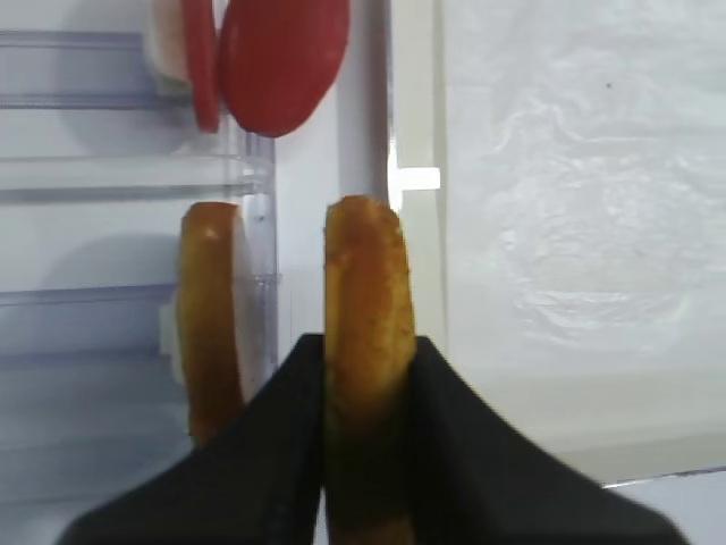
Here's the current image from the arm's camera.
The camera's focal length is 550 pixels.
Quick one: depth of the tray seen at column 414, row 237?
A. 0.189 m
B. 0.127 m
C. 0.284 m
C
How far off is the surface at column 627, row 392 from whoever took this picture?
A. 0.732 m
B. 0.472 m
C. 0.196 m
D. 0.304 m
D
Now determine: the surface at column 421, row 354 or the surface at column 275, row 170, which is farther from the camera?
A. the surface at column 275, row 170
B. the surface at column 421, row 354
A
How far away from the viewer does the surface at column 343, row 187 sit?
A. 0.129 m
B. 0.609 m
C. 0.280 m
C
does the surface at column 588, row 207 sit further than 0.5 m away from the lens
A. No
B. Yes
A
